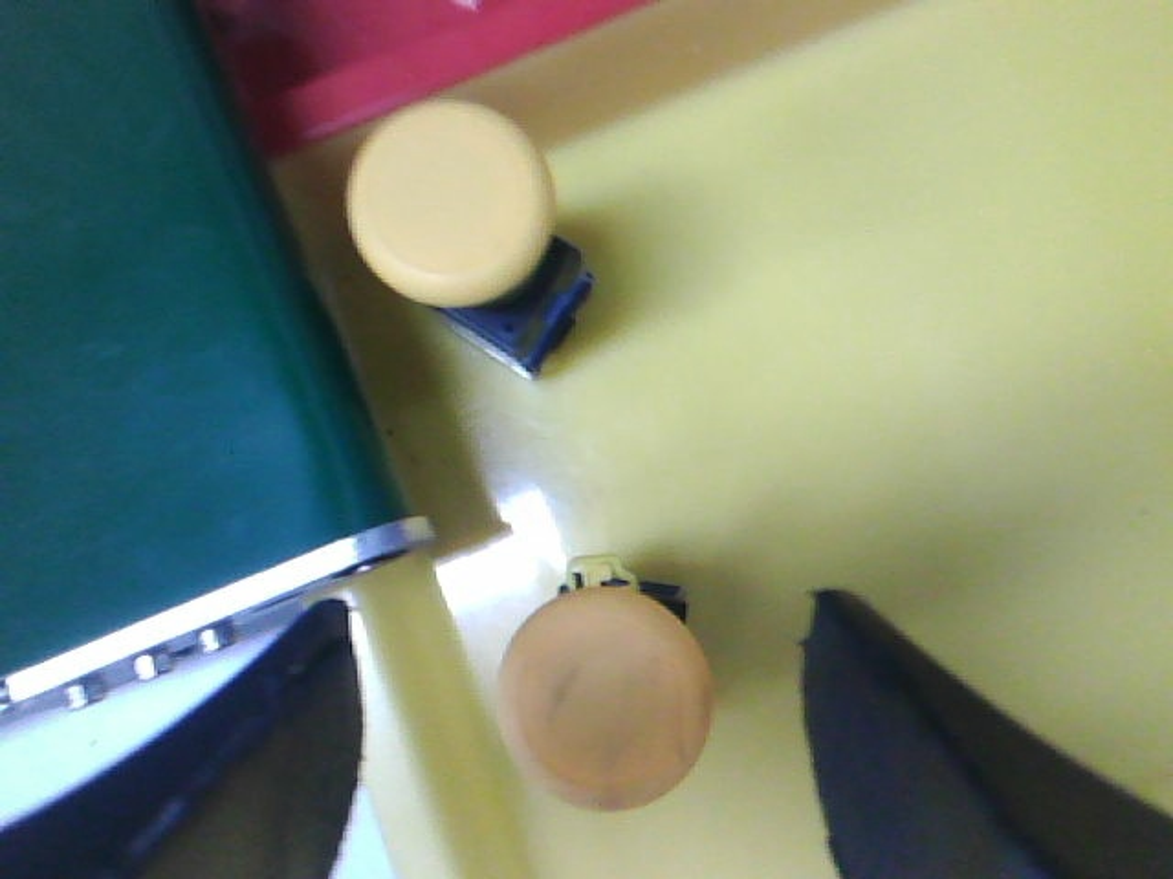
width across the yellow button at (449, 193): 3.9 cm
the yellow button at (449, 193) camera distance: 16.8 cm
